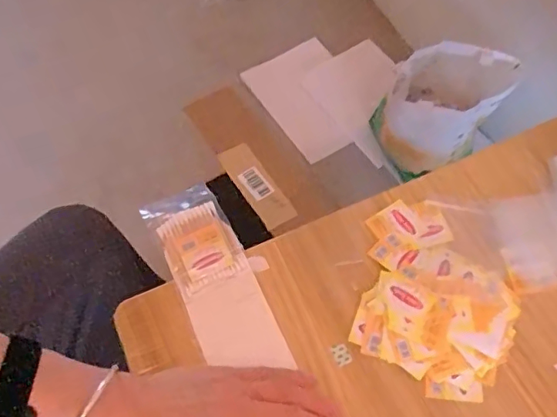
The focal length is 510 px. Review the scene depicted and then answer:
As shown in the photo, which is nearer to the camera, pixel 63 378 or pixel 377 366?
pixel 63 378

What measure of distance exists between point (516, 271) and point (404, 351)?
12.8cm

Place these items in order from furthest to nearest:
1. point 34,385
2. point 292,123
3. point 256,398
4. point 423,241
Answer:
point 292,123, point 423,241, point 256,398, point 34,385

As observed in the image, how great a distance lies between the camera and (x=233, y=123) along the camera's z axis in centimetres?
162.9

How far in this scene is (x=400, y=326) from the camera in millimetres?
433

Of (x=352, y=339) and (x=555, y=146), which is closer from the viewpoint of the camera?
(x=352, y=339)

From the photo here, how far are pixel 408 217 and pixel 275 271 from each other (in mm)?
138

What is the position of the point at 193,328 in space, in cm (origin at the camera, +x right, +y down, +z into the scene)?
(-7.3, 10.4, 43.5)

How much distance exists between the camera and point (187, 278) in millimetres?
460

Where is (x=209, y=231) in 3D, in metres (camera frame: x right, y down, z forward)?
(-0.065, 0.022, 0.481)

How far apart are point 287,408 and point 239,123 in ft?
4.38

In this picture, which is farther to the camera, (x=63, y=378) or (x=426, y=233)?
(x=426, y=233)

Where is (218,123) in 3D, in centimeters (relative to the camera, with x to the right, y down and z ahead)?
(-19.2, -27.2, 162.5)

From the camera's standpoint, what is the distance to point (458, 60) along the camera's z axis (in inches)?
44.83

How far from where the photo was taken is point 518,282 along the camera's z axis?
45.4 centimetres

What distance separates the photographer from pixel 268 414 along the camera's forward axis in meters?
0.36

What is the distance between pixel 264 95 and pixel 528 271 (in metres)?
1.65

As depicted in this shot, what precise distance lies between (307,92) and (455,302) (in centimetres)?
169.2

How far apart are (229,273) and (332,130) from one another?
1.76m

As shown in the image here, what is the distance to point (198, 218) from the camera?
48.9cm

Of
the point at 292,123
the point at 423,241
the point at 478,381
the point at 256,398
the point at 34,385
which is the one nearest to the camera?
the point at 34,385

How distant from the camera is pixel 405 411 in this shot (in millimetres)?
408

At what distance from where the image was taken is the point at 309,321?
44.5 centimetres
